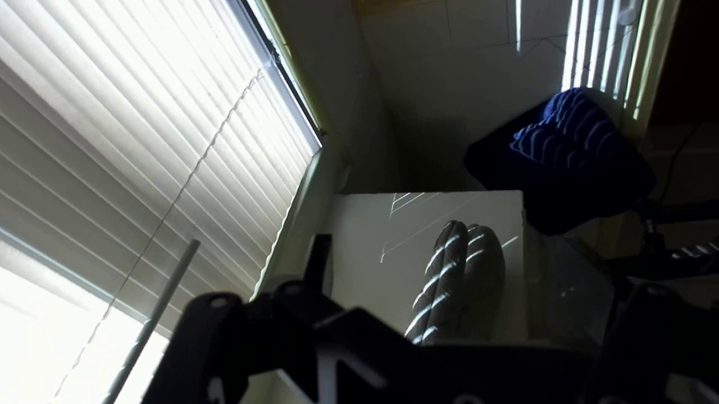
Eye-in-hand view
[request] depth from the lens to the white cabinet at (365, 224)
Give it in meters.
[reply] The depth is 0.689 m.
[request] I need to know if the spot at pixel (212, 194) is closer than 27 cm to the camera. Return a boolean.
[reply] False
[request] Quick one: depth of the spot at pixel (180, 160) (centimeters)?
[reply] Estimated at 43.4 cm.
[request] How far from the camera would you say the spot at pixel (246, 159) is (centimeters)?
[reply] 53.3 cm.
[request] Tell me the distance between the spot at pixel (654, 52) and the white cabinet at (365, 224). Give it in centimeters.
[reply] About 61.4 cm apart.
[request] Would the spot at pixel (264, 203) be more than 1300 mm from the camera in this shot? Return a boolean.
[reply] False
